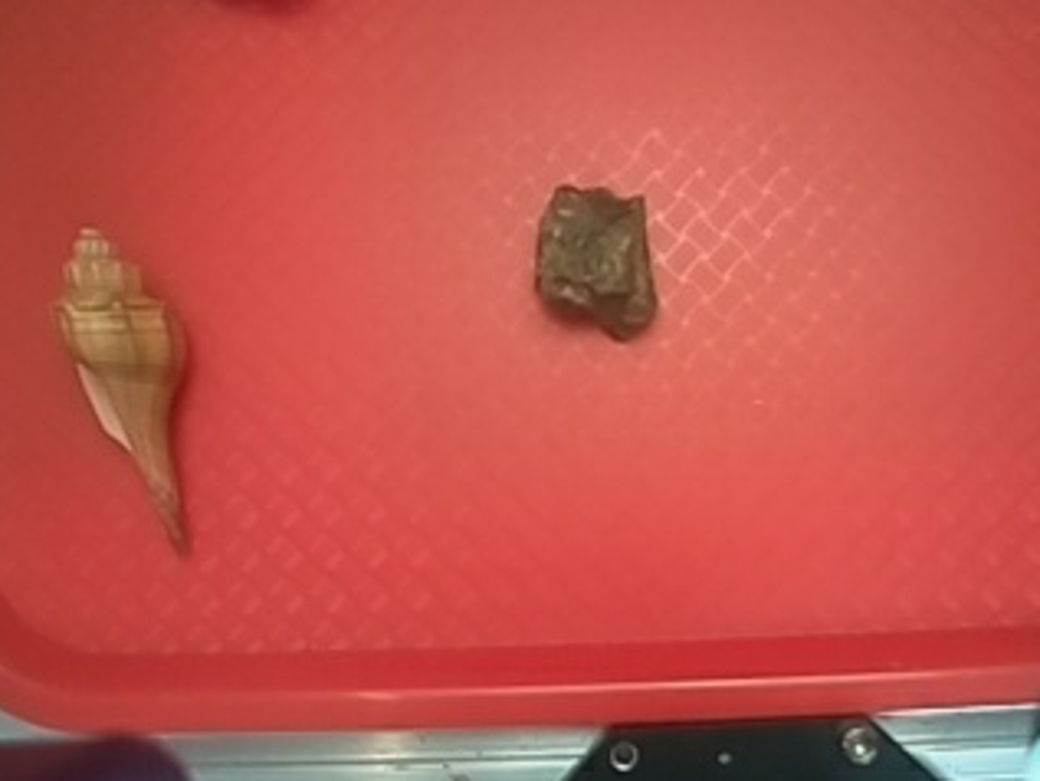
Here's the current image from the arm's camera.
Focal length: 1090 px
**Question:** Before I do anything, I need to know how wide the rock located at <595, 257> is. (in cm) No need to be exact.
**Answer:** That'd be about 3 cm.

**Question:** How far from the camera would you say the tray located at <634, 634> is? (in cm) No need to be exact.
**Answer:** Approximately 29 cm.

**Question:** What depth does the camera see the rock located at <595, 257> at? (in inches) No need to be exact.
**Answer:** I'd estimate 11 in.

